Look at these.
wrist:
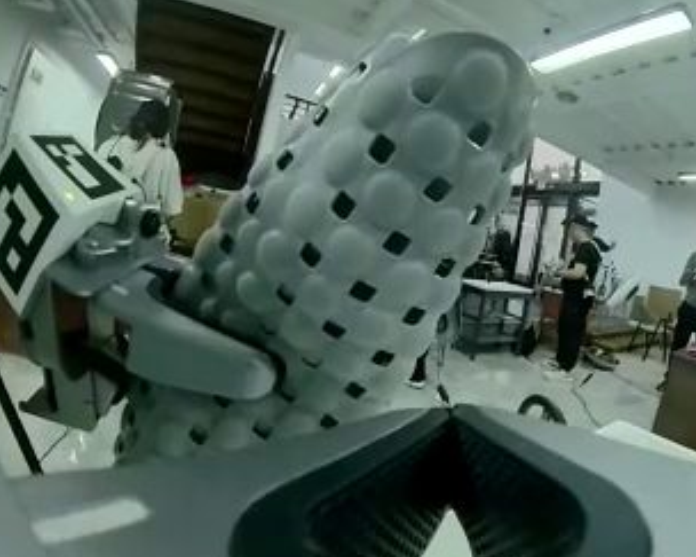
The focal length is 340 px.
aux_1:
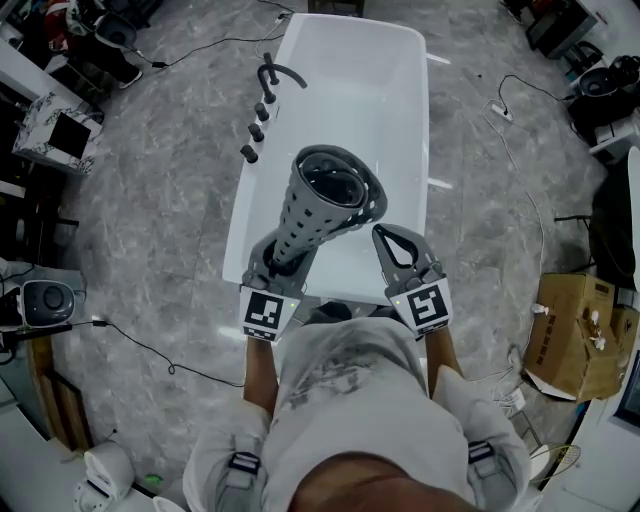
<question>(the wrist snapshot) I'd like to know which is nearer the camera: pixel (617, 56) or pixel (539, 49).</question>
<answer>Pixel (617, 56)</answer>
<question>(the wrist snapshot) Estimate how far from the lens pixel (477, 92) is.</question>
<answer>Approx. 4 inches</answer>
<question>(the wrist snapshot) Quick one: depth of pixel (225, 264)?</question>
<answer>Approx. 7 inches</answer>
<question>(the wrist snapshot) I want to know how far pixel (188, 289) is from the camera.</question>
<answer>Approx. 8 inches</answer>
